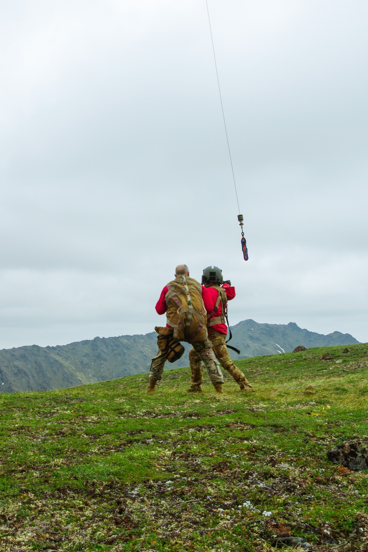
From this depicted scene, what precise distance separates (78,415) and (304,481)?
702 centimetres

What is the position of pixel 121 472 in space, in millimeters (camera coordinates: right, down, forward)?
(-1136, 3594, 7812)

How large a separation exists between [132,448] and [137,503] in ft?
8.69

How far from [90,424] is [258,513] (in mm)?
6150

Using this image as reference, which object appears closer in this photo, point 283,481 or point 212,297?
point 283,481

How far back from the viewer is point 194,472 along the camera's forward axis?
309 inches

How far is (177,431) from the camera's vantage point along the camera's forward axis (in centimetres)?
1061

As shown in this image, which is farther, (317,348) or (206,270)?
(317,348)

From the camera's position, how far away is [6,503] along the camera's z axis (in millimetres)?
6585

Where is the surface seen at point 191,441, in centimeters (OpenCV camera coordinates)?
(17, 376, 966)

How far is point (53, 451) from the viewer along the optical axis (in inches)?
352

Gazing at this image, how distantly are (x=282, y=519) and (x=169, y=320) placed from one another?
33.4ft

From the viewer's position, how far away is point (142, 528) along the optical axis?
6.03 meters

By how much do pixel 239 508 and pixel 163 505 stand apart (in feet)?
3.81

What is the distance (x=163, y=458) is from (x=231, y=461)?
54.6 inches

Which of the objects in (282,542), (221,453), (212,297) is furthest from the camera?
(212,297)

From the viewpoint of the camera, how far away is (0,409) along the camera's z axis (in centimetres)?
1315

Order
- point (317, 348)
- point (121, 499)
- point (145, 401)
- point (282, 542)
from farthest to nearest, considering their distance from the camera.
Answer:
1. point (317, 348)
2. point (145, 401)
3. point (121, 499)
4. point (282, 542)

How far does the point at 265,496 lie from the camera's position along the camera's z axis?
6829mm

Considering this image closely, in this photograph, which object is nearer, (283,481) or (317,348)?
(283,481)

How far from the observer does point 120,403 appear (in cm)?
1434

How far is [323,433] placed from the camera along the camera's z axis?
981 cm

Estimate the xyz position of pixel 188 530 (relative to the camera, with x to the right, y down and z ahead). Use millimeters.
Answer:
(61, 3514, 5911)
